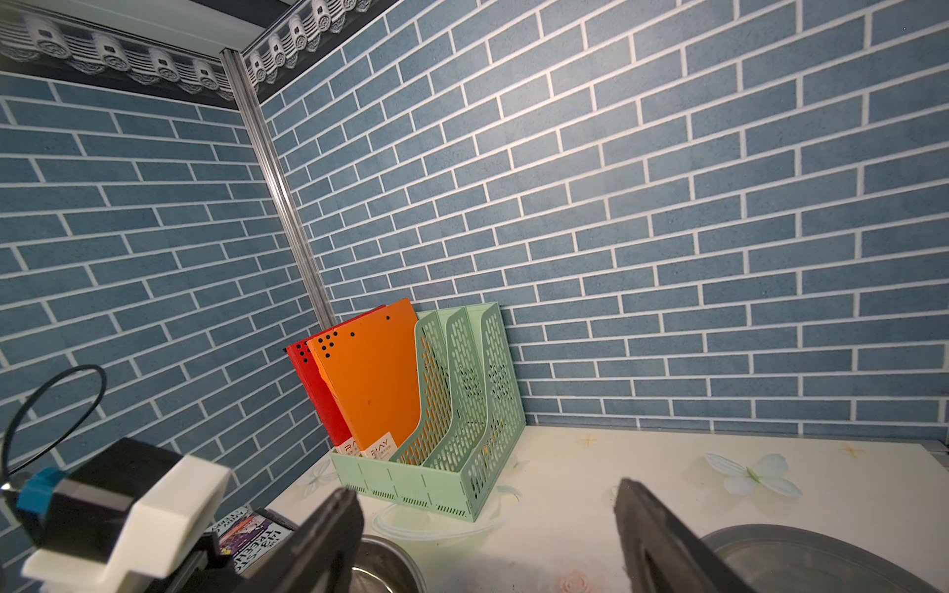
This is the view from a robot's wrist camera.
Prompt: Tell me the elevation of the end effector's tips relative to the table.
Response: I'd estimate 360 mm.

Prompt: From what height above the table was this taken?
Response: It's 428 mm up.

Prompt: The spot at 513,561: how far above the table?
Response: It's 0 mm up.

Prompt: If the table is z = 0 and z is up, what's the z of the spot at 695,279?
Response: Its height is 272 mm.

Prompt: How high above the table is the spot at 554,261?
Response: Its height is 339 mm.

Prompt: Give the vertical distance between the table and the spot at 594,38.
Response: Its height is 640 mm.

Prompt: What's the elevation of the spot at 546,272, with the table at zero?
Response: Its height is 321 mm.

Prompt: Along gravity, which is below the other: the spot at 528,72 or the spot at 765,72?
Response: It's the spot at 765,72.

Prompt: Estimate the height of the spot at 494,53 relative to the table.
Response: It's 685 mm up.

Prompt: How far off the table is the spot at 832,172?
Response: It's 386 mm up.

